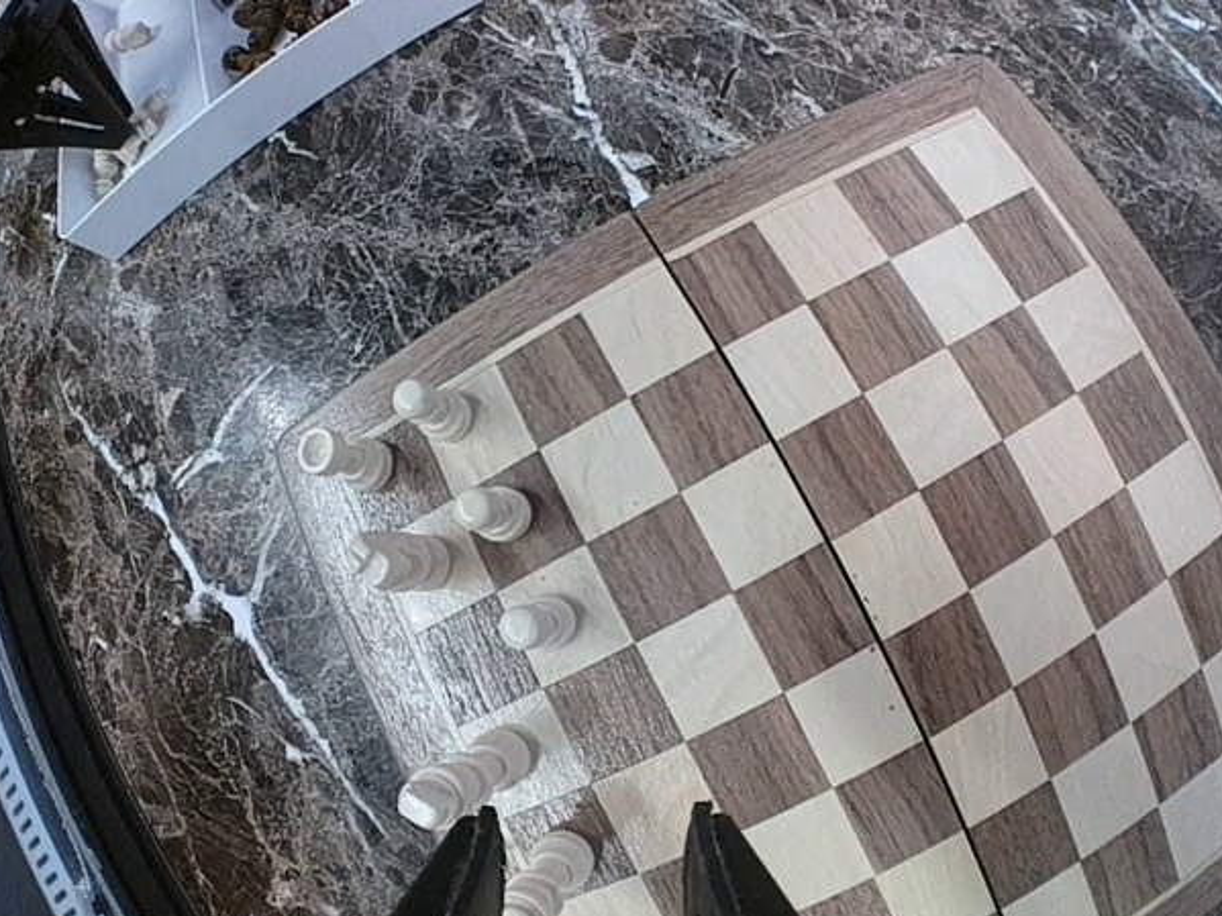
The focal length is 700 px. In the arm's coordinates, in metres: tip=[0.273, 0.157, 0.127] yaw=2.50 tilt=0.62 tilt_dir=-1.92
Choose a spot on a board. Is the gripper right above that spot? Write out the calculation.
Board: pixel (851, 429)
Where the gripper would land: (663, 729)
Error right in the image ≈ 0.053 m
Error up in the image ≈ 0.081 m
Image right, in the arm's axes = (cos(yaw), sin(yaw)) = (cos(2.50), sin(2.50)) = (-0.801, 0.598)
Image up, in the arm's axes = (-sin(yaw), cos(yaw)) = (-0.598, -0.801)
Move = error right × image right + error up × image up = 0.053 × (-0.801, 0.598) + 0.081 × (-0.598, -0.801) = (-0.091, -0.033) m
Goal = tip + move = (0.273, 0.157) + (-0.091, -0.033) = (0.182, 0.124) m
Distance to move = √((-0.091)² + (-0.033)²) = 0.097 m
Lined up (within 0.02 m)? 0.097 ≥ 0.02, so no
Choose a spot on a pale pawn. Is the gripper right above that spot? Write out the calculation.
Pale pawn: pixel (439, 413)
Where the gripper would land: (663, 729)
Error right in the image ≈ -0.059 m
Error up in the image ≈ 0.088 m
Image right, in the arm's axes = (cos(yaw), sin(yaw)) = (cos(2.50), sin(2.50)) = (-0.801, 0.598)
Image up, in the arm's axes = (-sin(yaw), cos(yaw)) = (-0.598, -0.801)
Move = error right × image right + error up × image up = -0.059 × (-0.801, 0.598) + 0.088 × (-0.598, -0.801) = (-0.005, -0.106) m
Goal = tip + move = (0.273, 0.157) + (-0.005, -0.106) = (0.268, 0.051) m
Distance to move = √((-0.005)² + (-0.106)²) = 0.106 m
Lined up (within 0.02 m)? 0.106 ≥ 0.02, so no
